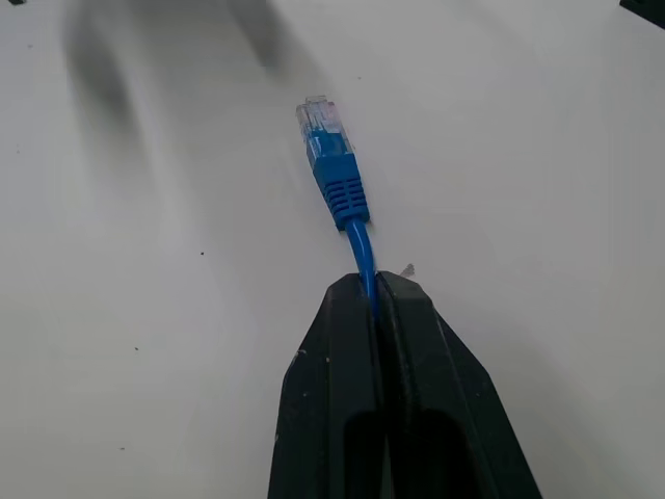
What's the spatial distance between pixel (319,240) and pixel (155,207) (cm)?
Around 5.1 cm, point to point.
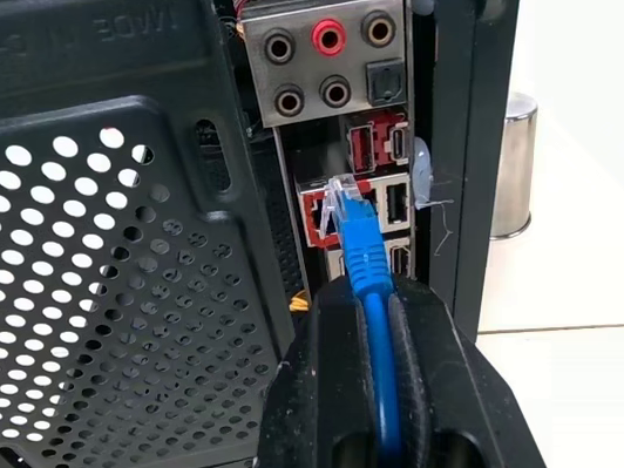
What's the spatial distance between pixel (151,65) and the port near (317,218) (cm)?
Around 5.6 cm, point to point.
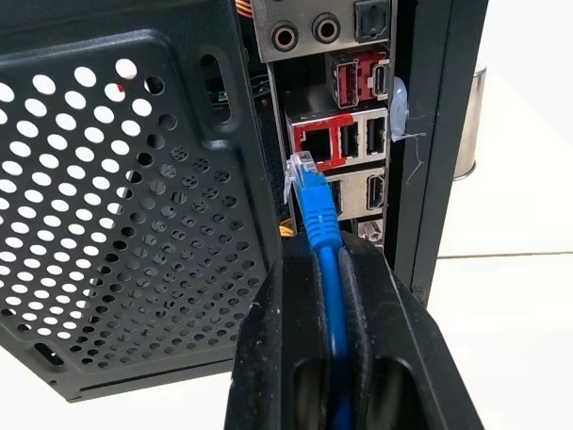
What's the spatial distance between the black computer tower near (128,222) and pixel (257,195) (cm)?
Around 4.4 cm, point to point.
